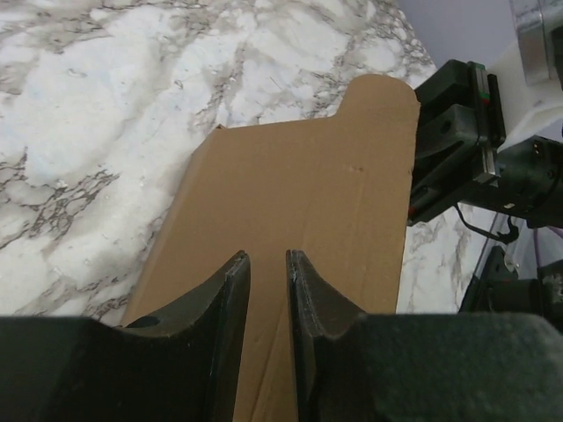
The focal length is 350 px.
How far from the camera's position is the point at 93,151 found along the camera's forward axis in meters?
0.250

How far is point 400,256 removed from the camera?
0.157 m

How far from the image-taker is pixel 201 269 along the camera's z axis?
197 mm

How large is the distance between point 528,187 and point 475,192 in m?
0.044

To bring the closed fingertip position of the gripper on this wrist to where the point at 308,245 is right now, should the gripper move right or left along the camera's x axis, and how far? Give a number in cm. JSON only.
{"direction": "right", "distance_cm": 1.8}

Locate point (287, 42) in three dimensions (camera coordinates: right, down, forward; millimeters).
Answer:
(3, -200, 396)

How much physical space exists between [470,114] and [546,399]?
0.603 ft

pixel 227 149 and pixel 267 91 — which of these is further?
pixel 267 91

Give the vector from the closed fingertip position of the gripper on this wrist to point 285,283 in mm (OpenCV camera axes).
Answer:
(8, 13, 12)

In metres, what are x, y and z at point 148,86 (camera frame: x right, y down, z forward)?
(-0.114, -0.108, 0.287)

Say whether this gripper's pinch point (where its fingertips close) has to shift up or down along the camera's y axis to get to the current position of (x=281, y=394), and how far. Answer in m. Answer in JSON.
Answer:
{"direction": "down", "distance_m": 0.053}

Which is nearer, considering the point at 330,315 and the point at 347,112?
the point at 330,315

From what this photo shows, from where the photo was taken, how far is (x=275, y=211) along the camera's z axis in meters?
0.186

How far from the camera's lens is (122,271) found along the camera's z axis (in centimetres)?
24.3

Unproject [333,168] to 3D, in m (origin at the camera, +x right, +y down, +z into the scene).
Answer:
(0.026, -0.025, 0.184)

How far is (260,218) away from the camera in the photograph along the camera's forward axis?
19.0cm

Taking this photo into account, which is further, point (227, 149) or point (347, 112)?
point (227, 149)

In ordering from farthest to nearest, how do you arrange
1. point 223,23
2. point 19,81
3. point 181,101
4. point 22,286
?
1. point 223,23
2. point 181,101
3. point 19,81
4. point 22,286

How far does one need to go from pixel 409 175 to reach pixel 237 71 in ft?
0.783

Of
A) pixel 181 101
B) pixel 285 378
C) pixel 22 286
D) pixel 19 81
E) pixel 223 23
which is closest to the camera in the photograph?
pixel 285 378

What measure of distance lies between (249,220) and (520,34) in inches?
6.01

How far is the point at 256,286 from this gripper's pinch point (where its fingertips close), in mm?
25

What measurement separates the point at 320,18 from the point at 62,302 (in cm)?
42.7

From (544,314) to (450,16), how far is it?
0.480 m

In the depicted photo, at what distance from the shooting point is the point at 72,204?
235 millimetres

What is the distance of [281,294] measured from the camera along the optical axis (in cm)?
15.9

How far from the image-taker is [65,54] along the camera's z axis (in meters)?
0.256
